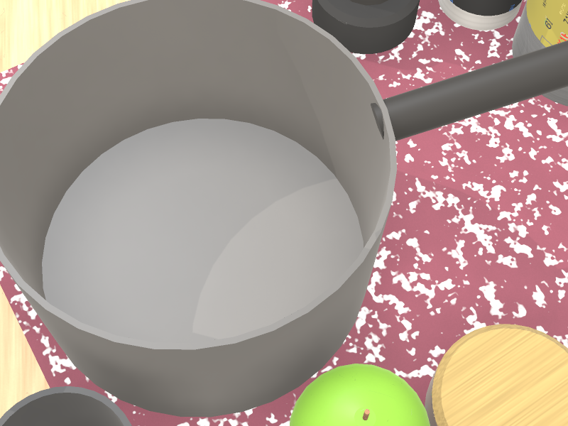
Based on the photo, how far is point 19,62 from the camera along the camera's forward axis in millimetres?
606

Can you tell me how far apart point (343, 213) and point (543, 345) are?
5.54 inches

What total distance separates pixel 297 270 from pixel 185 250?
67 mm

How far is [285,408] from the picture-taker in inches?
19.54

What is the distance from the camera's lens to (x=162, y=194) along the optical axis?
554mm

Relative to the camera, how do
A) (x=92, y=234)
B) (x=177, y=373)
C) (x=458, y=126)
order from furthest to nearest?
(x=458, y=126) → (x=92, y=234) → (x=177, y=373)

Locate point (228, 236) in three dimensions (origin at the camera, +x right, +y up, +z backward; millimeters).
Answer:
(-33, -14, -541)

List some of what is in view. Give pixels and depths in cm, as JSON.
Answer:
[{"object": "pot", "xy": [211, 192], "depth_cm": 55.5}]

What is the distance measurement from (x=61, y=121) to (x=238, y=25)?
11.3 centimetres

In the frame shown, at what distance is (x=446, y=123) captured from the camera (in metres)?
0.457

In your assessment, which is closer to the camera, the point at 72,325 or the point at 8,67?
the point at 72,325

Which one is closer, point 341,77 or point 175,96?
point 341,77

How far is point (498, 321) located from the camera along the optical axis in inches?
20.51

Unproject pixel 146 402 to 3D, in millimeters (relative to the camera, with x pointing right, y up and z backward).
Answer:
(-72, -99, -478)

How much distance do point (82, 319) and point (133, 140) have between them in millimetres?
121

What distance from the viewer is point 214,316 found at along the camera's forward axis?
20.35 inches

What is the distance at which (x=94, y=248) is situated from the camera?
0.536 metres

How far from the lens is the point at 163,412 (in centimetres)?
49.1
